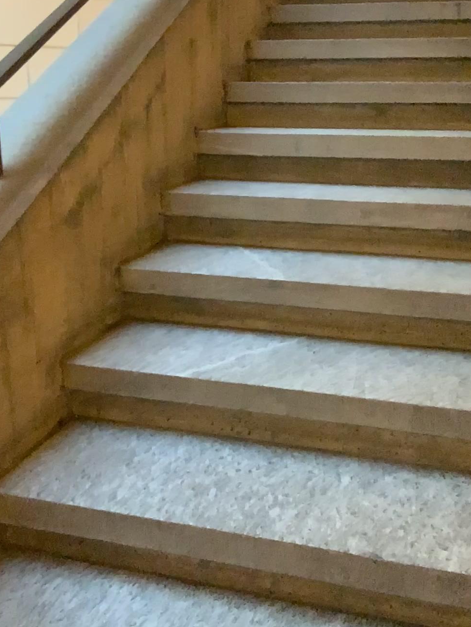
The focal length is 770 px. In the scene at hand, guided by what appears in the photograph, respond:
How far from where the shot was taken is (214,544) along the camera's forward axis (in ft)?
4.54

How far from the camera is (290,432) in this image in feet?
5.40

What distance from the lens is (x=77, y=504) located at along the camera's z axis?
145cm

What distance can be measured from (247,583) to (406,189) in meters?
1.28

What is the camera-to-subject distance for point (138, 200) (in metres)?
2.13

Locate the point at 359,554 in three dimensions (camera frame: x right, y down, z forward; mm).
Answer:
(210, 410, 1313)

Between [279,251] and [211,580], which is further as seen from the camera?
[279,251]

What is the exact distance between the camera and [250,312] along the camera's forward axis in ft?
6.40

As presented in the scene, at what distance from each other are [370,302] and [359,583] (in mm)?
721

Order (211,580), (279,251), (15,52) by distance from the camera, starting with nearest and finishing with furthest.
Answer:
(211,580)
(15,52)
(279,251)

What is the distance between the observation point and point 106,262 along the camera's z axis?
196 centimetres

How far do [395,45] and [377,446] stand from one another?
6.30 ft

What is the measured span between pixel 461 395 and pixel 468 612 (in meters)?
0.44

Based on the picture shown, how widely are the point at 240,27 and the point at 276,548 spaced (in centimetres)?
216

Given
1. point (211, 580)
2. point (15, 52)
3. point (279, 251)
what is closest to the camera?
point (211, 580)

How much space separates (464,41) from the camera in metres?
2.98

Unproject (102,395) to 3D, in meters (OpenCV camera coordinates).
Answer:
(-0.30, 0.19, 1.76)

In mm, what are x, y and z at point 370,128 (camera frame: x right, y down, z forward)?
(443, -608, 2553)

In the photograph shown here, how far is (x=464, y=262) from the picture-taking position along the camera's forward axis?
79.0 inches

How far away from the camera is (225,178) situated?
2.45 metres

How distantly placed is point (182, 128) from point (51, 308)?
0.95 m
